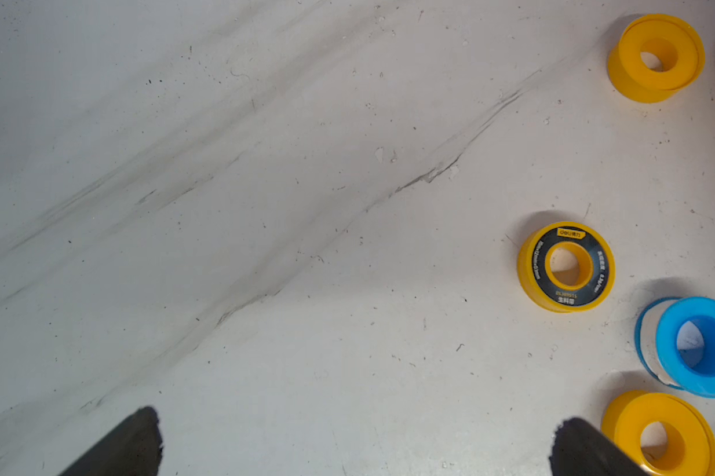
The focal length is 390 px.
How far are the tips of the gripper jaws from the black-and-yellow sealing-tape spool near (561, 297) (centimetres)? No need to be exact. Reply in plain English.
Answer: Straight-line range from the fingertips to the black-and-yellow sealing-tape spool near (561, 297): 19 centimetres.
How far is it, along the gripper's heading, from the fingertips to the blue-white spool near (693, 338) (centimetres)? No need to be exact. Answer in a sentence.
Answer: In the gripper's forward direction, the gap from the tips to the blue-white spool near (693, 338) measures 13 centimetres.
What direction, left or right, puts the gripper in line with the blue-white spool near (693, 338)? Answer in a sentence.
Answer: Compared with the jaws, the blue-white spool near (693, 338) is off to the right.
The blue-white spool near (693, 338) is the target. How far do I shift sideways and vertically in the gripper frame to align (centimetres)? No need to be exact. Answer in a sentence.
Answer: To line the gripper up with the blue-white spool near (693, 338) in its own frame, it should move 21 centimetres to the right and 9 centimetres down.
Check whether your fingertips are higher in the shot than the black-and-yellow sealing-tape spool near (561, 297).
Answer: No.
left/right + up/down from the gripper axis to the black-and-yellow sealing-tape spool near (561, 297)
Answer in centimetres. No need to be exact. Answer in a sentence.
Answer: The alignment correction needed for the black-and-yellow sealing-tape spool near (561, 297) in the tool frame is 12 centimetres to the right and 6 centimetres down.
